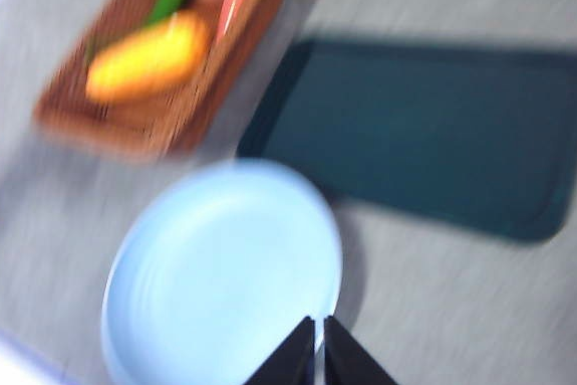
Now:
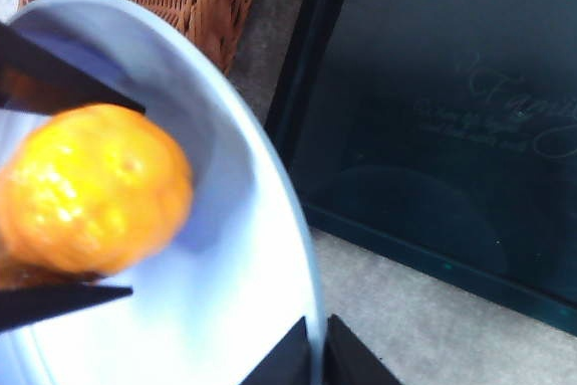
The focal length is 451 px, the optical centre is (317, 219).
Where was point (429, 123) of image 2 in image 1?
[348, 128]
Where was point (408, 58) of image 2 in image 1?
[339, 97]
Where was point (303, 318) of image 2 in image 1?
on the gripper
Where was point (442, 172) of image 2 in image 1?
[354, 152]
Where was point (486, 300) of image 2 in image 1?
[375, 216]
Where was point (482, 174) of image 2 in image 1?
[375, 152]
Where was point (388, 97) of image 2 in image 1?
[326, 115]
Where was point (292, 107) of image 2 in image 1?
[265, 120]
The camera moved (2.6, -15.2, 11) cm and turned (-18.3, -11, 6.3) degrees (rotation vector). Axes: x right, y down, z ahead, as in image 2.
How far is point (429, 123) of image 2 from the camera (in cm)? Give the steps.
In image 1: (348, 128)
Lens distortion: small
Without the rotation = (348, 128) rotated by (18.3, 11, -6.3) degrees = (427, -53)
Shift in y = -53 - 123 = -176 px
Pixels from centre = -53 - 219 = -272 px
Depth = (focal length * move down - pixels from centre * move ahead) / shift = (451 * (-15.2) - (-272) * 11) / (-176) = (-6855.2 - (-2992)) / (-176) = -3863.2 / (-176) = 21.9 cm
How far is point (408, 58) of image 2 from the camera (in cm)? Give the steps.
In image 1: (339, 97)
Lens distortion: small
Without the rotation = (339, 97) rotated by (18.3, 11, -6.3) degrees = (414, -93)
Shift in y = -93 - 58 = -151 px
Pixels from centre = -93 - 219 = -312 px
Depth = (focal length * move down - pixels from centre * move ahead) / shift = (451 * (-15.2) - (-312) * 11) / (-151) = (-6855.2 - (-3432)) / (-151) = -3423.2 / (-151) = 22.7 cm
